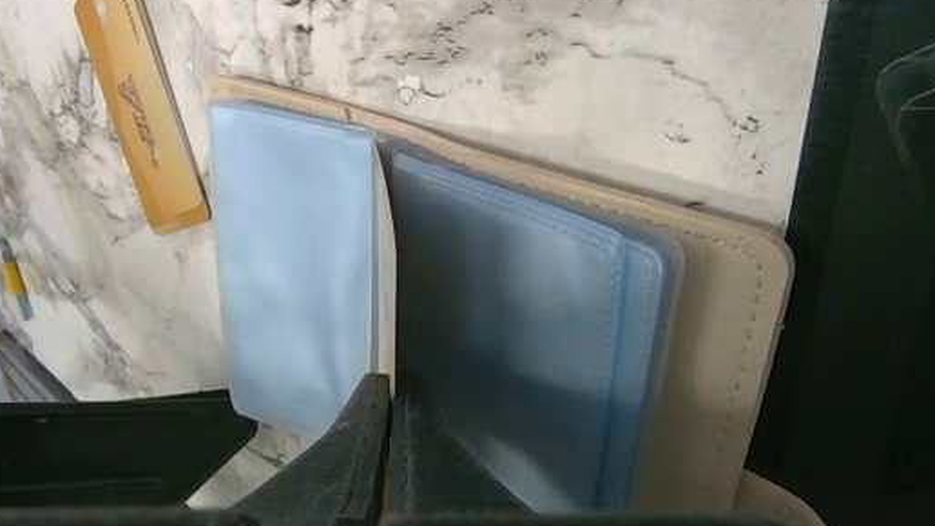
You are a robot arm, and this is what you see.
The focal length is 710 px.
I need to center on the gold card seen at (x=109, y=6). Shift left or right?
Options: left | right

left

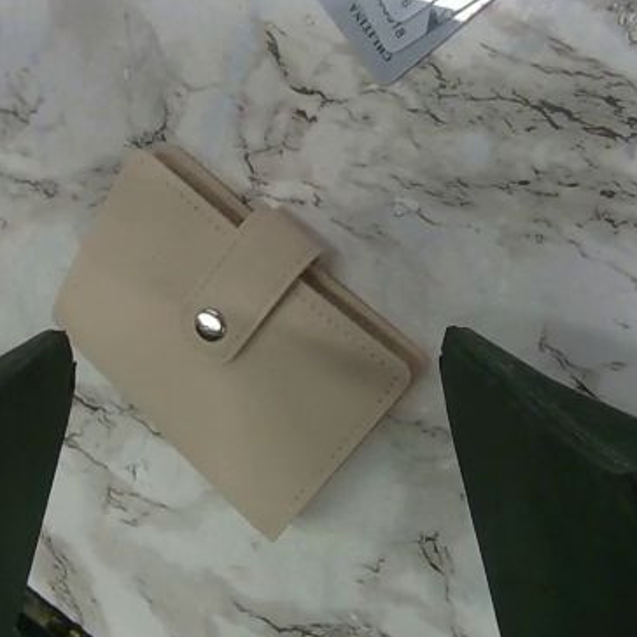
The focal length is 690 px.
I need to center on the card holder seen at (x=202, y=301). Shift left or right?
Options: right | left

left

